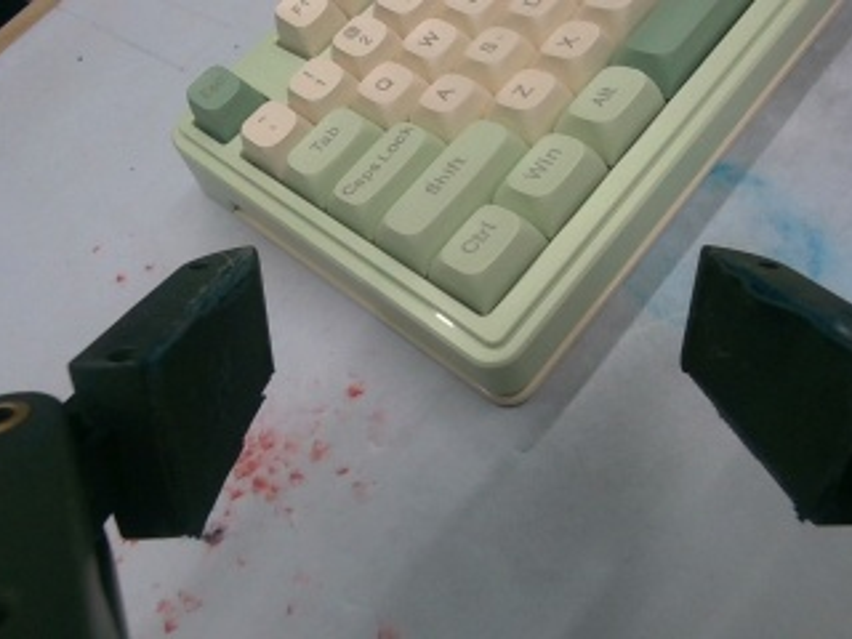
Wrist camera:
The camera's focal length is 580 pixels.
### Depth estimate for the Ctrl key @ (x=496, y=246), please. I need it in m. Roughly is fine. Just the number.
0.12

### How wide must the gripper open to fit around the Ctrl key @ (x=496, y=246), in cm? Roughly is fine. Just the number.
2

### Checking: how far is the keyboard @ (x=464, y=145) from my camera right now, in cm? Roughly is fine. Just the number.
14

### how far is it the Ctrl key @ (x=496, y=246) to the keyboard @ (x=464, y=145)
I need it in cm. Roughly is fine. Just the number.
3

